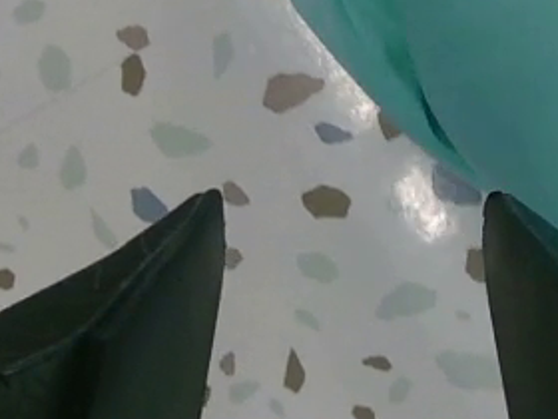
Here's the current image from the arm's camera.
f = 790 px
### distance from camera to the spot at pixel <351, 24>?
0.206 metres

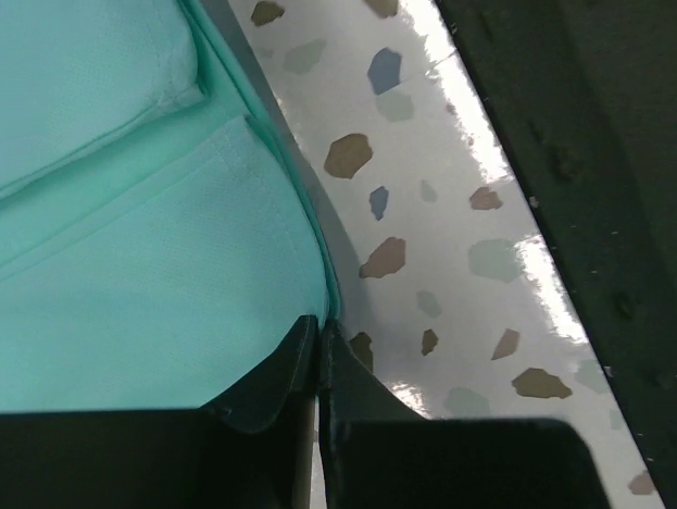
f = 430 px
### distance from camera to the spot at pixel <328, 83>?
0.154 metres

